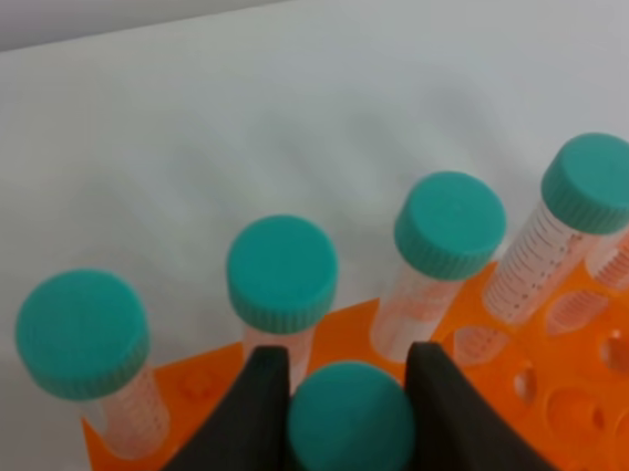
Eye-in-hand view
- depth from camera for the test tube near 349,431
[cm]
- 10.1 cm.
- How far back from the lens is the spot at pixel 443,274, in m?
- 0.145 m.
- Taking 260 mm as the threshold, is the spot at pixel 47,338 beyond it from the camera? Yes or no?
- No.
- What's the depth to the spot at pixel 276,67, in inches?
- 12.8 in.
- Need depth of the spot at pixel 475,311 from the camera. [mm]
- 205 mm.
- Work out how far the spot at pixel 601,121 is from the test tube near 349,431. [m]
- 0.277 m.
